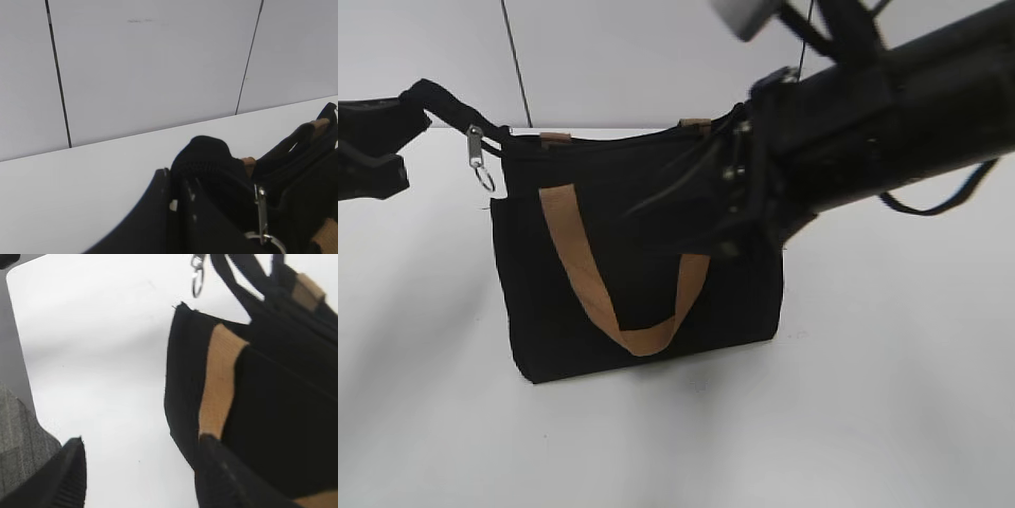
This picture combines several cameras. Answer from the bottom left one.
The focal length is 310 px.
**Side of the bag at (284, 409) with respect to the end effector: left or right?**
right

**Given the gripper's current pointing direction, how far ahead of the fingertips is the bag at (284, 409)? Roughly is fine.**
around 0.08 metres

